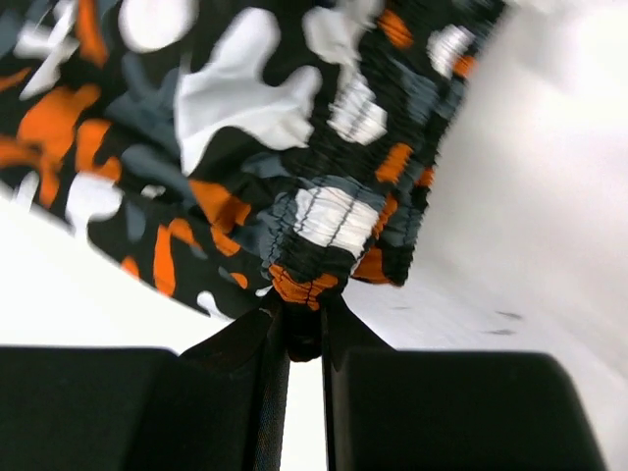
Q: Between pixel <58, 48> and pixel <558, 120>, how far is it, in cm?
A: Roughly 26.1 cm.
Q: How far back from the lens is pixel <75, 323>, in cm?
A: Depth: 25.1 cm.
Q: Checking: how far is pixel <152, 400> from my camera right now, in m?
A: 0.030 m.
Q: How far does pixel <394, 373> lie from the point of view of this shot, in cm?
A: It's roughly 3.1 cm from the lens.
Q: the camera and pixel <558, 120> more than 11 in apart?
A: No.
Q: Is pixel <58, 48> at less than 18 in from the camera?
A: Yes.
